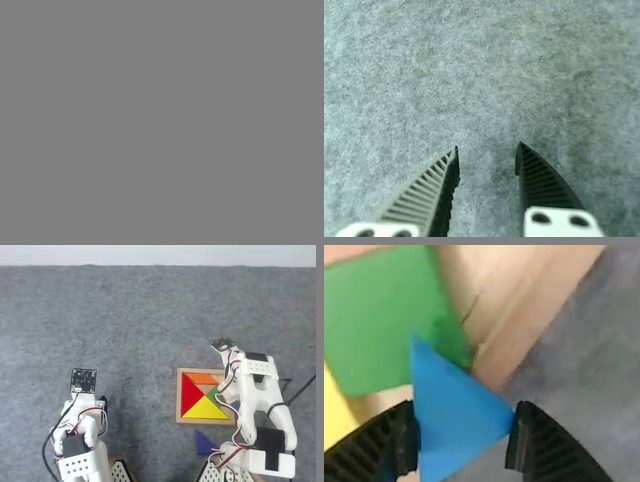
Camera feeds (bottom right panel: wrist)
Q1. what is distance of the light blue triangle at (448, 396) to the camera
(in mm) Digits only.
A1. 113

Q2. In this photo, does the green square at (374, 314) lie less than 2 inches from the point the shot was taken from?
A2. No.

